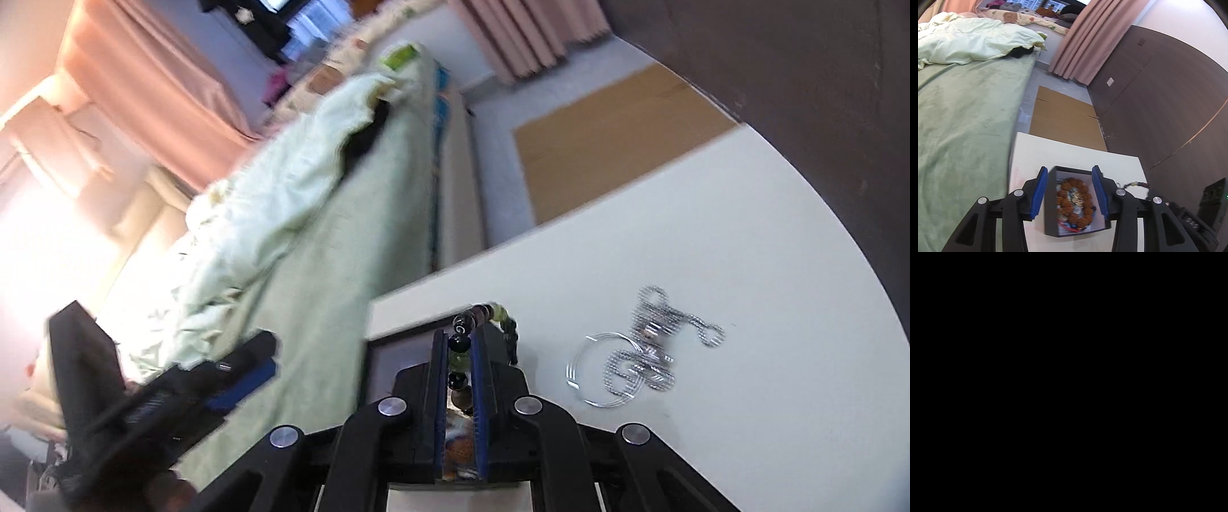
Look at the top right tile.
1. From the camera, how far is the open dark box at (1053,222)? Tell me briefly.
Close to 14.5 centimetres.
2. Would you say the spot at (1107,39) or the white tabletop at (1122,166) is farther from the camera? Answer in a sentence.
It's the spot at (1107,39).
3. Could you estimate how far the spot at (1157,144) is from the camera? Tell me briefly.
Roughly 70.6 centimetres from the viewpoint.
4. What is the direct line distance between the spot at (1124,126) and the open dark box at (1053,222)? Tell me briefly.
About 101.6 centimetres, straight-line.
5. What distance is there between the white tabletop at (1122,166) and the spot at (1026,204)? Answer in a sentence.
That's roughly 38.1 centimetres.
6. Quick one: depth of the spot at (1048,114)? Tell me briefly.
Estimated at 107.7 centimetres.
